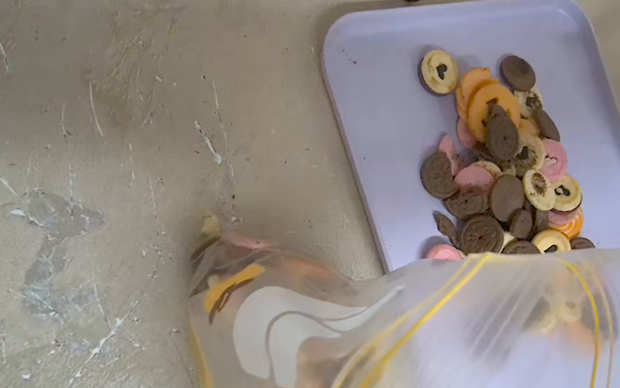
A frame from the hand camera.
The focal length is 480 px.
The distance between the camera and pixel (348, 158) comes out to 31.9 cm.
Pixel (125, 336) appears at a camera distance of 25.8 cm.
The scene depth at pixel (73, 26) is 28.6 cm.
Given pixel (26, 43) and pixel (557, 198), the farther one from the lens is pixel (557, 198).
The estimated depth of pixel (524, 126) from the camera is 35.1 cm.
The photo places pixel (208, 172) at a depth of 28.9 cm.
